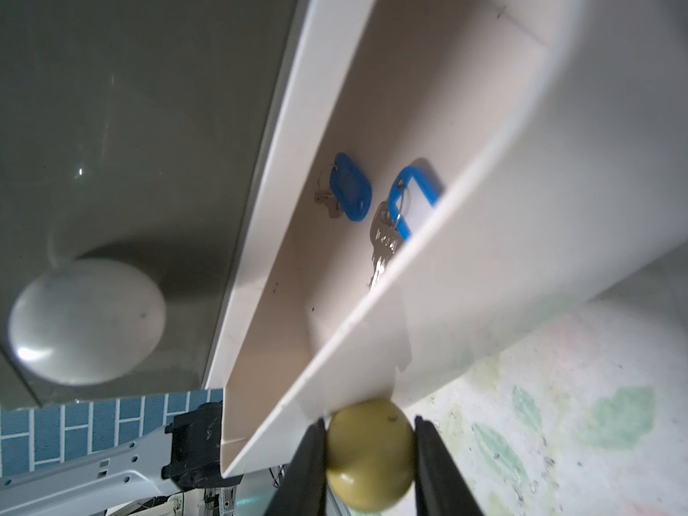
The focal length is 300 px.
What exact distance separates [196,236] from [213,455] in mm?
364

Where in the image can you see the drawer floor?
(284, 284)

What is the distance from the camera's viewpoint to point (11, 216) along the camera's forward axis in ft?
0.218

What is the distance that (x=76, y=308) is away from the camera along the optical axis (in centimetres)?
7.0

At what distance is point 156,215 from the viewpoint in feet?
0.240

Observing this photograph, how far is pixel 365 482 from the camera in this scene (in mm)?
75

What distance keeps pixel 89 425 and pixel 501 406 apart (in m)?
0.771

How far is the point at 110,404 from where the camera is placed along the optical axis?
0.614 m

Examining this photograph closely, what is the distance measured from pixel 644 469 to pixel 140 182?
7.56 inches

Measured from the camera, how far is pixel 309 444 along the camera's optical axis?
0.270 feet

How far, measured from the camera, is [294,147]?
68 mm

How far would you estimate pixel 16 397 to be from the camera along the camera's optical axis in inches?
4.60

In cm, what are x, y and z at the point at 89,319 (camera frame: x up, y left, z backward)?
(-1.3, 5.8, -7.1)

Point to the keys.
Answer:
(382, 234)

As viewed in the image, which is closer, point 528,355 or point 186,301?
point 186,301

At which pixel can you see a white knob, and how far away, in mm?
[86, 320], 71 mm

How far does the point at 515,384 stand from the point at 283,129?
167mm

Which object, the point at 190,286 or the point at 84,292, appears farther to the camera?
the point at 190,286

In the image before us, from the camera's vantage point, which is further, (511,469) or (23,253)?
(511,469)

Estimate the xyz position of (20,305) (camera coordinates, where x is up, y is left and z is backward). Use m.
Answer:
(-0.010, 0.072, -0.070)
